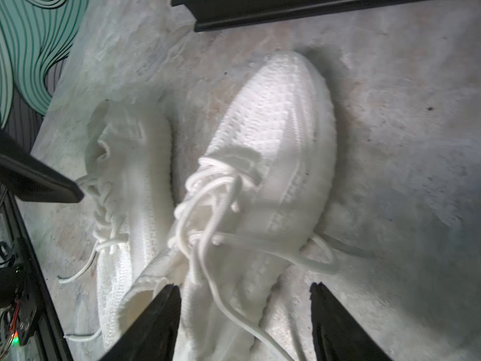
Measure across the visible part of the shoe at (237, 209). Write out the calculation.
Physical size: about 11.2 cm
Edge pixels: (185, 182), (335, 261)
Apparent size = sqrt((335 - 185)^2 + (261 - 182)^2) = 170 px
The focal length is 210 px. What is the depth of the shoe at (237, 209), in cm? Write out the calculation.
Distance from the camera = focal length * physical size / apparent size = 210 * 11.2 / 170 = 13.8 cm
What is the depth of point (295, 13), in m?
0.185
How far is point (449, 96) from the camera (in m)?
0.124
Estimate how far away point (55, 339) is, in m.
0.302
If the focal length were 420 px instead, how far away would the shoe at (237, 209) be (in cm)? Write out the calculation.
Distance from the camera = focal length * physical size / apparent size = 420 * 11.2 / 170 = 27.7 cm
